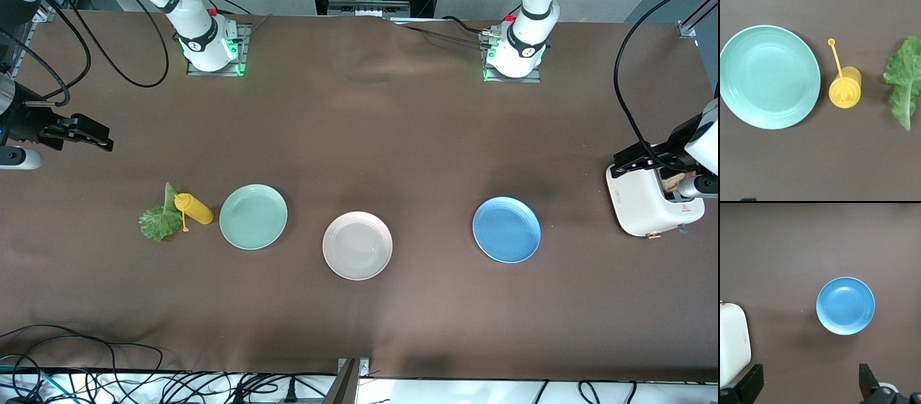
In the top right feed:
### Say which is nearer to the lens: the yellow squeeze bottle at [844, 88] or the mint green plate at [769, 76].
The yellow squeeze bottle sits closer.

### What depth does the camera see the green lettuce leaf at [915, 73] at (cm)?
The camera is 53.7cm from the green lettuce leaf at [915, 73].

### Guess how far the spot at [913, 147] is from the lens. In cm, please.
Roughly 58.9cm.

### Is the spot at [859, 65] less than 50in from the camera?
Yes.

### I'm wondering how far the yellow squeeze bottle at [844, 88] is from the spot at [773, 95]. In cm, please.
About 21.4cm.

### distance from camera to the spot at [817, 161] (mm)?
631mm or so.

